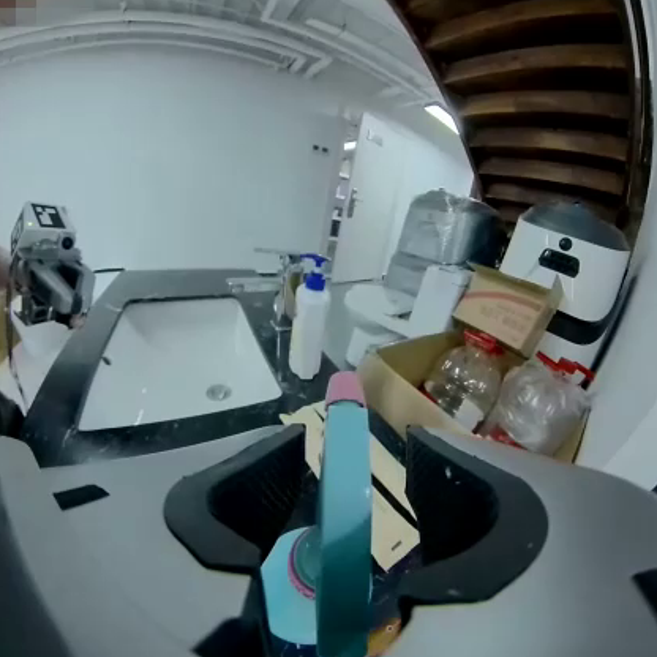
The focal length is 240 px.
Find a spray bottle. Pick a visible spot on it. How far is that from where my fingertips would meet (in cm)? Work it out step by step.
Where the fingertips would meet: at (332, 426), depth ≈ 10.7 cm
Spray bottle: at (311, 296), depth ≈ 34.6 cm
Ahead = object depth − fingertip depth = 34.6 − 10.7 = 23.9 cm
Right of the fingertips ≈ -4.4 cm
Down from the fingertips ≈ -7.9 cm
Total distance = √(ahead² + right² + down²) = √(23.9² + (-4.4)² + (-7.9)²) = 25.6 cm
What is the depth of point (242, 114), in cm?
171.7
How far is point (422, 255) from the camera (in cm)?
137.8
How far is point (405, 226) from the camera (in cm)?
147.9
